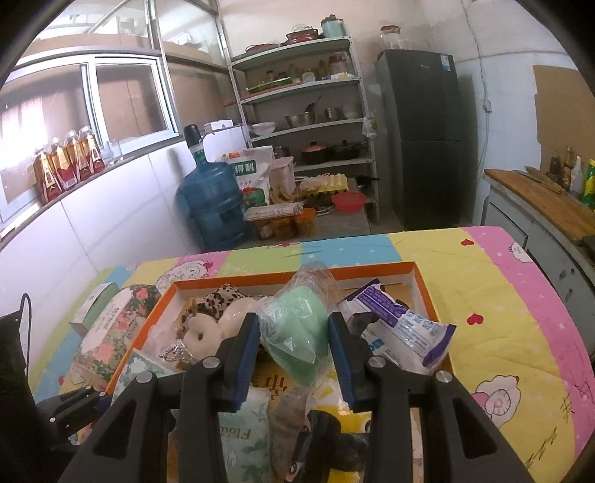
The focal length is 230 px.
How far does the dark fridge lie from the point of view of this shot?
around 128.5 cm
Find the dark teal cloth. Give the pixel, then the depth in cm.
not visible
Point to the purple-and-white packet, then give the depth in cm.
(398,323), 14.6 cm
